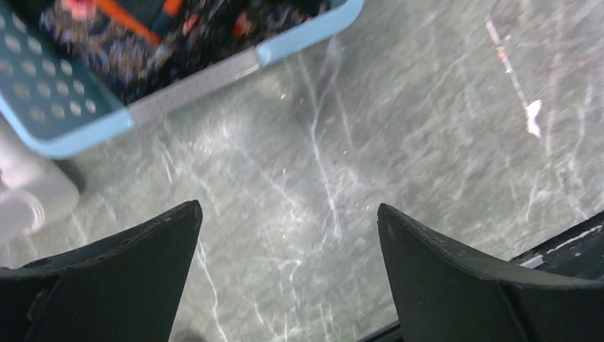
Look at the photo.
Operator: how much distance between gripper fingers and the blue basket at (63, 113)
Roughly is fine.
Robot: 170 mm.
